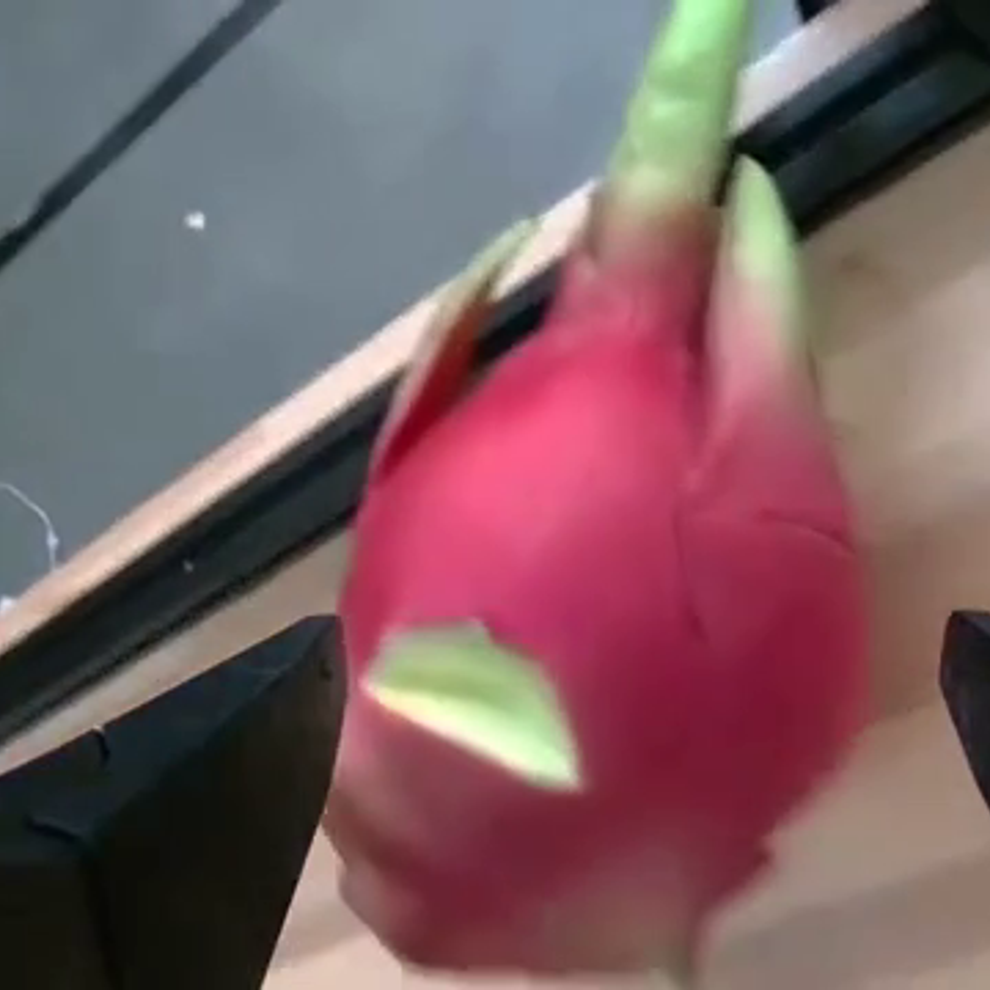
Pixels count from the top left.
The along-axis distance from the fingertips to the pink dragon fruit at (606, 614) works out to 1.1 cm.
